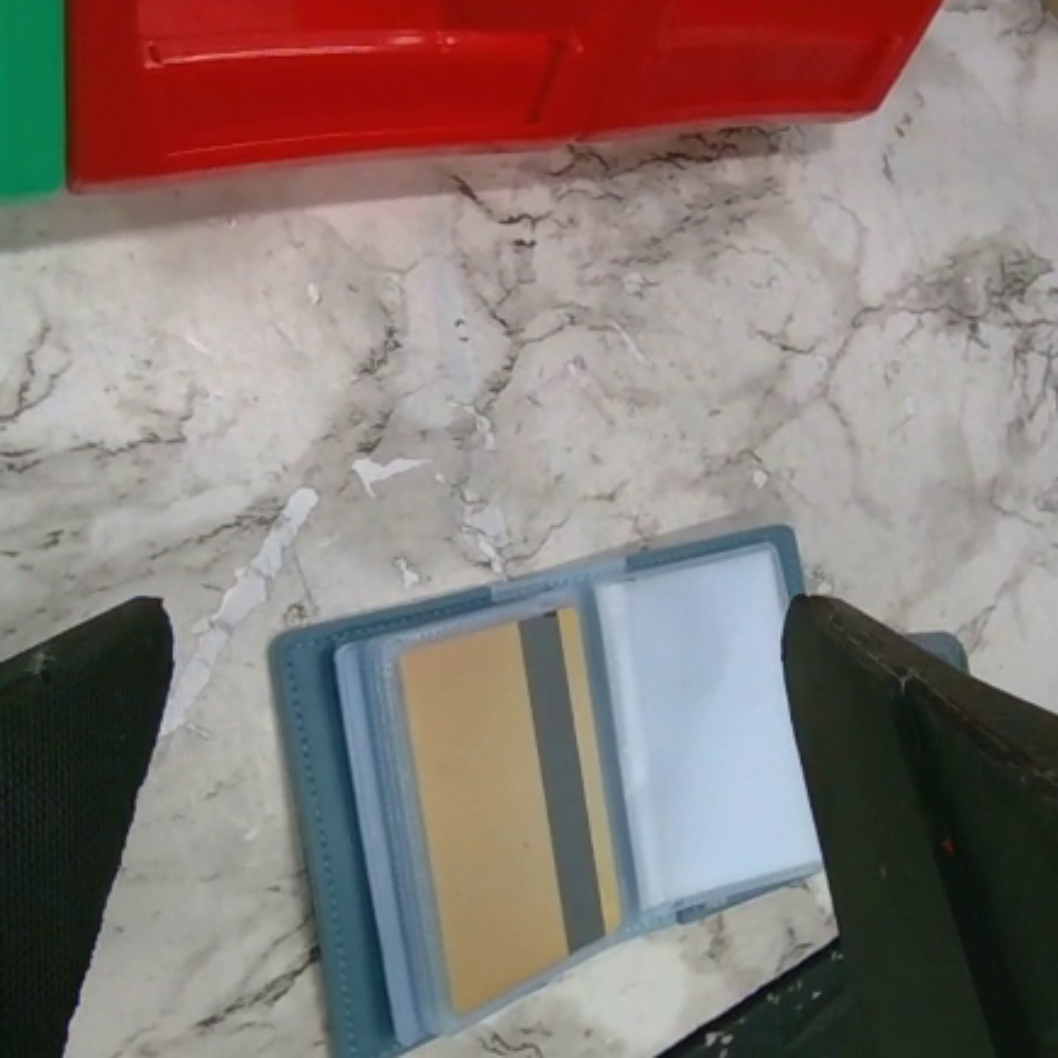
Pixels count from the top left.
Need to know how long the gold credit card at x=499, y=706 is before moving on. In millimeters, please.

86

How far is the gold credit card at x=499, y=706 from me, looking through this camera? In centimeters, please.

25.4

